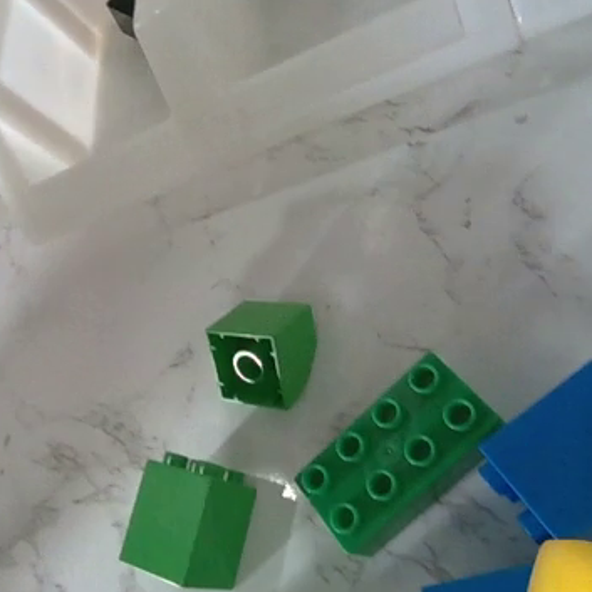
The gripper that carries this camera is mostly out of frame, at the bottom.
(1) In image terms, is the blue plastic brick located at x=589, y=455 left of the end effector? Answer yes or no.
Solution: No.
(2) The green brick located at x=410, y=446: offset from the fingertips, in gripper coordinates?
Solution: The fingertips will meet the green brick located at x=410, y=446 after a gripper-frame move of 6.2 centimeters to the right, 4.9 centimeters down and 9.9 centimeters forward.
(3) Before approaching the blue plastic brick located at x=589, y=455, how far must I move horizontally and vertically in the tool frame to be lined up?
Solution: Move the gripper 9.7 centimeters to the right and 3.0 centimeters down.
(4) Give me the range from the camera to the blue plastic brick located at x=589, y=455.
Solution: 16.7 centimeters from the camera.
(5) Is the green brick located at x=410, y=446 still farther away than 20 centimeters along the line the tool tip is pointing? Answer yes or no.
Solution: No.
